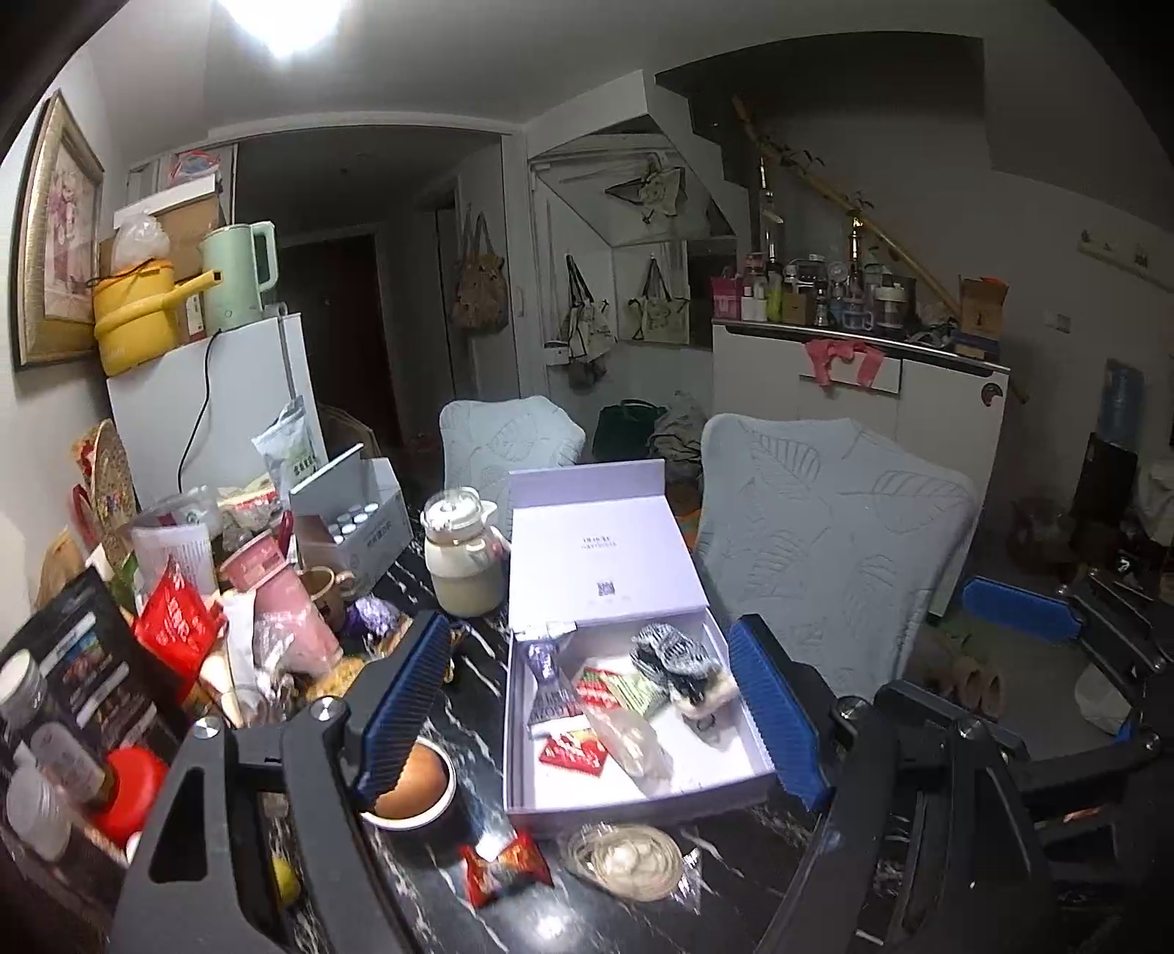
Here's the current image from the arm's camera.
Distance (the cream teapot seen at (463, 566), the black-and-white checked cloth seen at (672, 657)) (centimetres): 27.7
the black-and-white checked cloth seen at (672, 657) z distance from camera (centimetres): 39.6
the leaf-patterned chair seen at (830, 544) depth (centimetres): 58.8
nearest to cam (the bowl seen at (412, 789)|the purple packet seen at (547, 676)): bowl
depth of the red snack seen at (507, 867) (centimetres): 25.1
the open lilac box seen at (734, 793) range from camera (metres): 0.295
